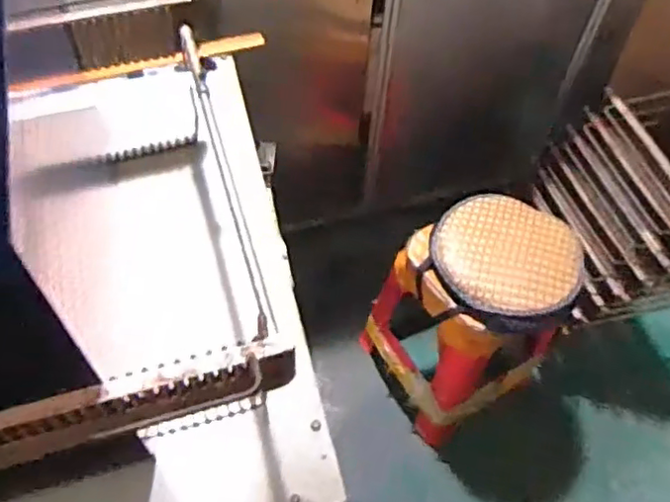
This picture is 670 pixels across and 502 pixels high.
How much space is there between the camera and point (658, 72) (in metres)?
1.680

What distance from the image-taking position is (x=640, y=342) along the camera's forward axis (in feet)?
5.150

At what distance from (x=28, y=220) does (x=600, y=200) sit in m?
1.102

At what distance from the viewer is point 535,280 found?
1115 mm

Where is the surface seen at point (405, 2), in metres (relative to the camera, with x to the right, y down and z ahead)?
(0.153, -0.543, 1.344)

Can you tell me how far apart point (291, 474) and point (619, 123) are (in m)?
1.033

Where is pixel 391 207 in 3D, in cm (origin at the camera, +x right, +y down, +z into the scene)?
(13.9, -10.9, 152.3)

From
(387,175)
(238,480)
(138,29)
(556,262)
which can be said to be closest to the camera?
(238,480)

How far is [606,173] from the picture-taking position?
1.312 m

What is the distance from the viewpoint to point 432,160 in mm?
1525

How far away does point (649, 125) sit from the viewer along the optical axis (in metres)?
1.274

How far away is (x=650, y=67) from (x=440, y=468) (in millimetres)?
1193

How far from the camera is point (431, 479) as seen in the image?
135.5cm

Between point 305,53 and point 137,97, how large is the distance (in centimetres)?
35.9

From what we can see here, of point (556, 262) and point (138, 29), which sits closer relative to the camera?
point (138, 29)

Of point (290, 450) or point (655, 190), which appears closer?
point (290, 450)

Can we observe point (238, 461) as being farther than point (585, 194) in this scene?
No

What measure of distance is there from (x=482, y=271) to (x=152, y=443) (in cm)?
67.3

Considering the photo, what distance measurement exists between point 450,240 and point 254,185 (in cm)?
45.8

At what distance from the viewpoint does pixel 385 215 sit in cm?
152.5

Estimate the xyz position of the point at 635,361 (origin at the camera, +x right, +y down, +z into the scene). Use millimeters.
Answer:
(749, 275, 1568)

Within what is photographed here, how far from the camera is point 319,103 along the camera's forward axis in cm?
121.6

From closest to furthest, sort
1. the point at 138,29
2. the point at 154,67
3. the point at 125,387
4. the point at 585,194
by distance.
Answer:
1. the point at 125,387
2. the point at 138,29
3. the point at 154,67
4. the point at 585,194
